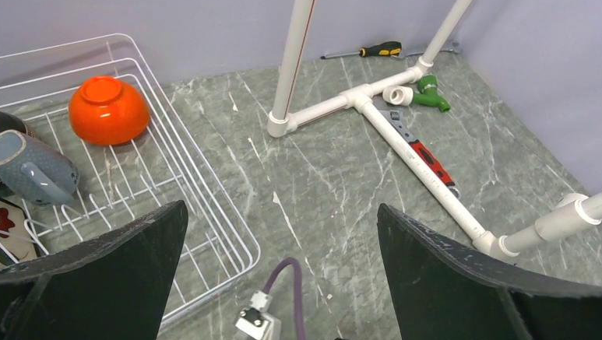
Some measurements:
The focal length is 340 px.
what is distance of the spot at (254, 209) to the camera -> The spot at (254, 209) sits about 19.9in away.
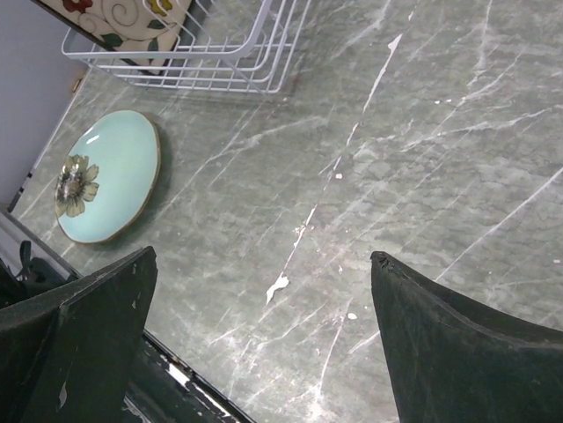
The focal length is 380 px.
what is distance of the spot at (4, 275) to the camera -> The spot at (4, 275) sits about 16.3in away.
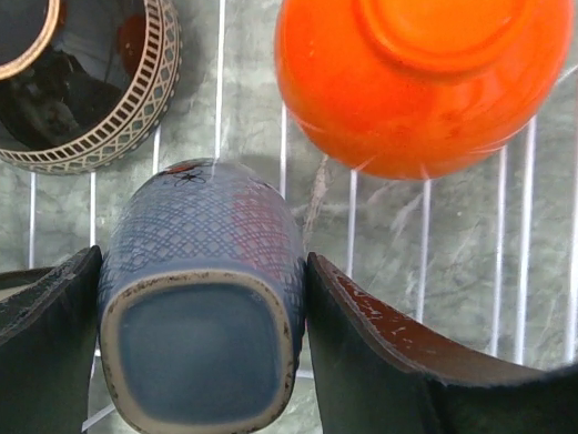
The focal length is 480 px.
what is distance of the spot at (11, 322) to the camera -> The spot at (11, 322) sits about 3.3in away.
